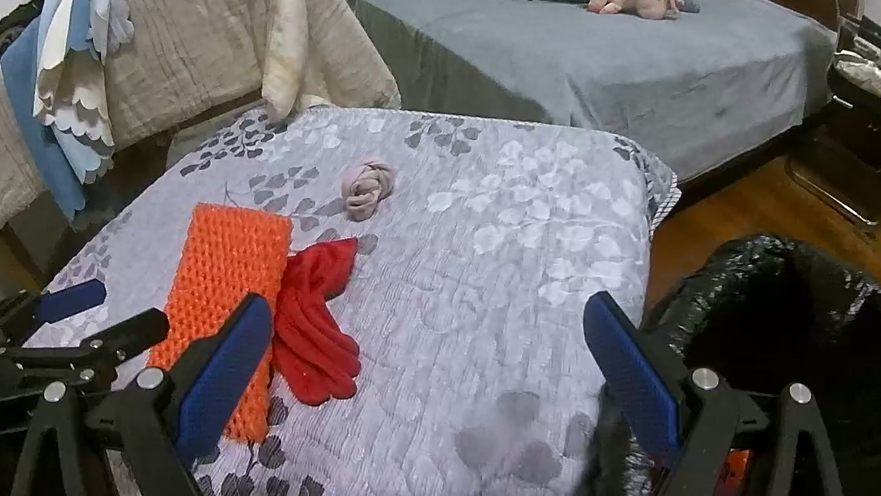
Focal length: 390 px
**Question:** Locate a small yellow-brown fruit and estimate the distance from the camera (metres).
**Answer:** The camera can't see the small yellow-brown fruit from here.

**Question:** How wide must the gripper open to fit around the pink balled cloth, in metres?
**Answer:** 0.036m wide.

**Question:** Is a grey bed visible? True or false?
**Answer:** True

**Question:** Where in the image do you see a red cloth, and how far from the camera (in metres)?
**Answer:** (315, 316), 0.228m

